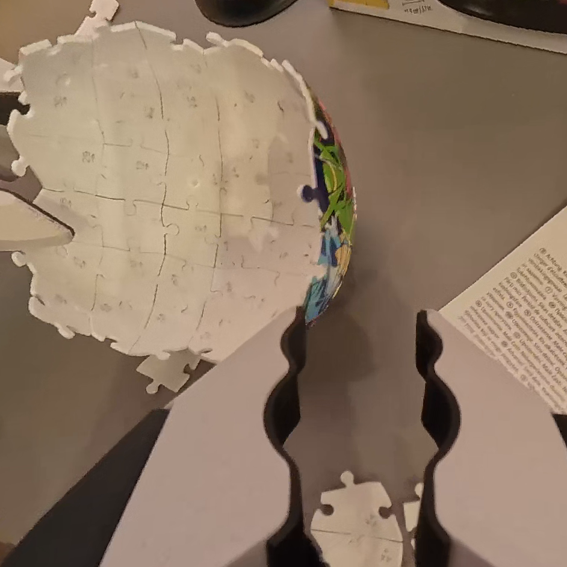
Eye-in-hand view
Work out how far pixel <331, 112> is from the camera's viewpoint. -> ~0.271 metres
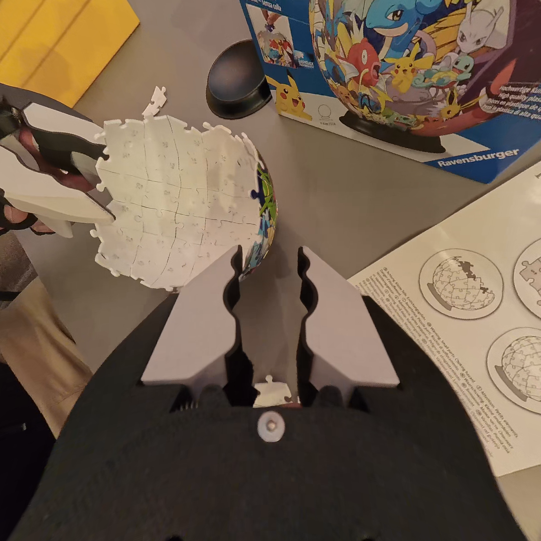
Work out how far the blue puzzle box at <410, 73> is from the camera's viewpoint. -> ~0.128 metres
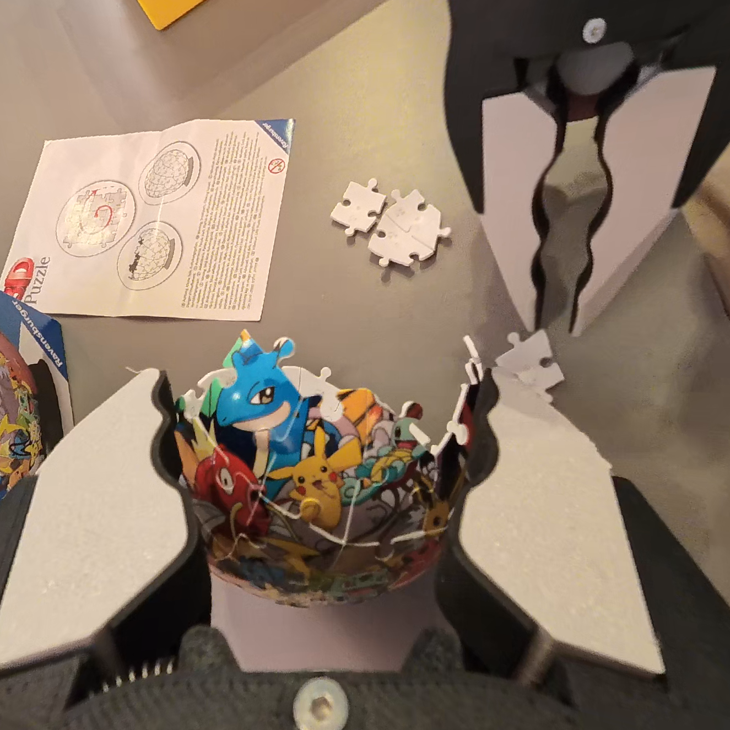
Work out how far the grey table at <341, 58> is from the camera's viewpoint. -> ~0.324 metres
